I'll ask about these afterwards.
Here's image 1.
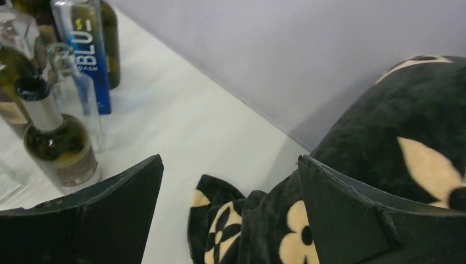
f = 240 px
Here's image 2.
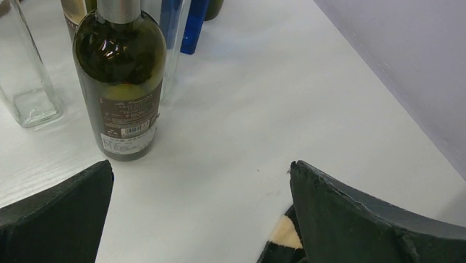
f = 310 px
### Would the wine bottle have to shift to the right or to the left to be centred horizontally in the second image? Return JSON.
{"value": "right"}

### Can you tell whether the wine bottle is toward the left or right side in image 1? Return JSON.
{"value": "left"}

